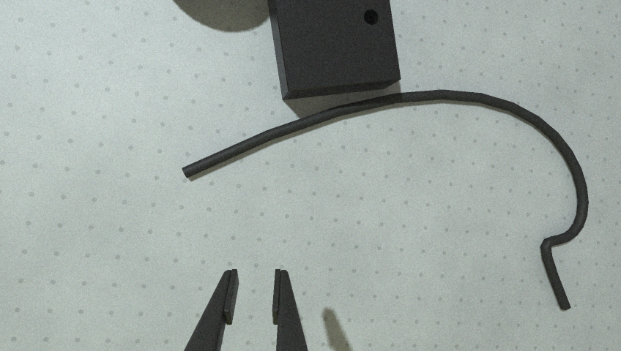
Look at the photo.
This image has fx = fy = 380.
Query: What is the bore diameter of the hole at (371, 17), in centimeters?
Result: 0.9 cm
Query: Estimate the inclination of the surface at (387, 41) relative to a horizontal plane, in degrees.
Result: 0°
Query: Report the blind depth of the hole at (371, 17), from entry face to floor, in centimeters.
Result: 1.4 cm
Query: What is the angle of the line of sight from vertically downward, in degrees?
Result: 12°
